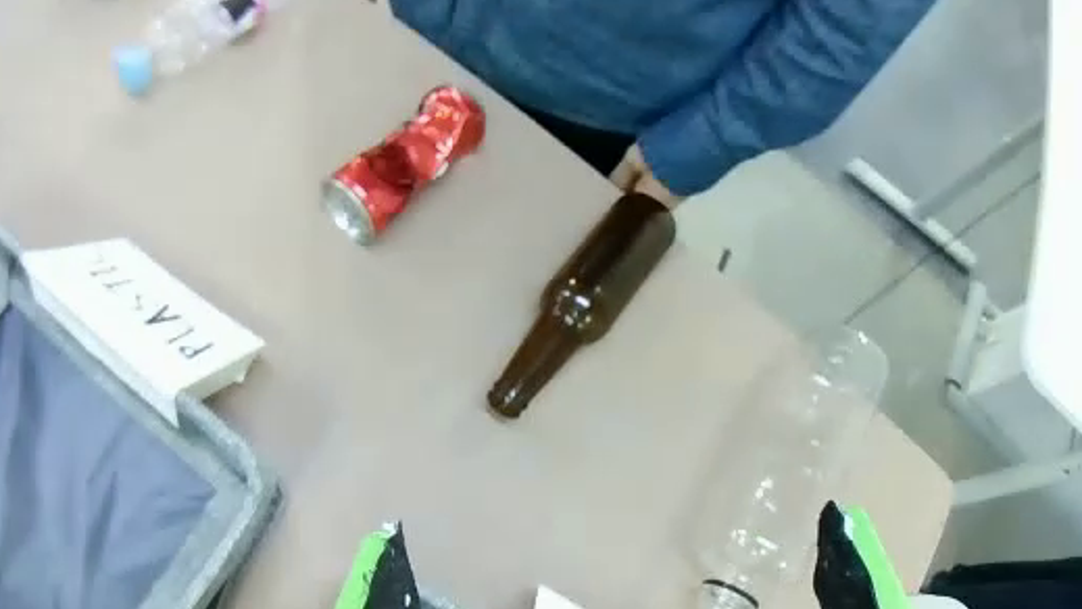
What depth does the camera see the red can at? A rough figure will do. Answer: The image puts the red can at a depth of 0.46 meters.
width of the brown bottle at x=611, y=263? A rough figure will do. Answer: The breadth of the brown bottle at x=611, y=263 is about 0.05 meters.
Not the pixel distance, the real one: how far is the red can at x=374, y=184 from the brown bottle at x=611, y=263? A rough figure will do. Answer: The distance from the red can at x=374, y=184 to the brown bottle at x=611, y=263 is 0.17 meters.
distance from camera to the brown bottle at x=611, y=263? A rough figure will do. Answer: The estimated depth of the brown bottle at x=611, y=263 from the camera is 0.50 meters.
